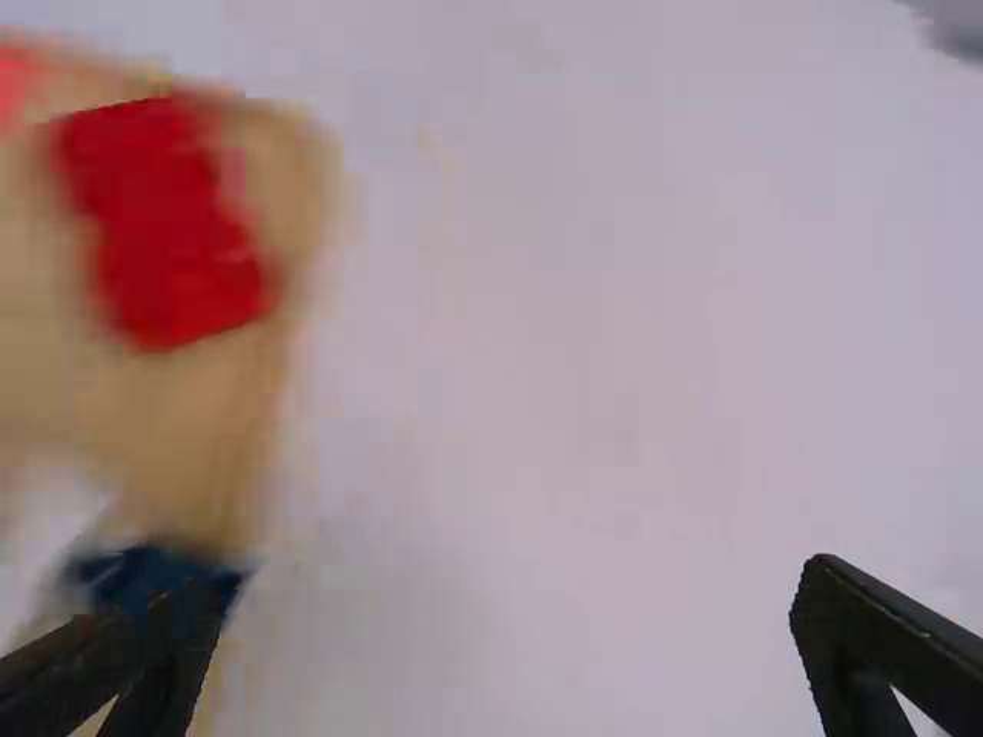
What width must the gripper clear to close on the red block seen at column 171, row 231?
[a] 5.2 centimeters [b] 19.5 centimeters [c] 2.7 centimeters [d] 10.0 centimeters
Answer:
a
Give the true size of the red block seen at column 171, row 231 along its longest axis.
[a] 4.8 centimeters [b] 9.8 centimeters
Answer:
b
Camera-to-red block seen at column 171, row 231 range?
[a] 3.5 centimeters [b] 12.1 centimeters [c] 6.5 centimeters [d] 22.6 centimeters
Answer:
d
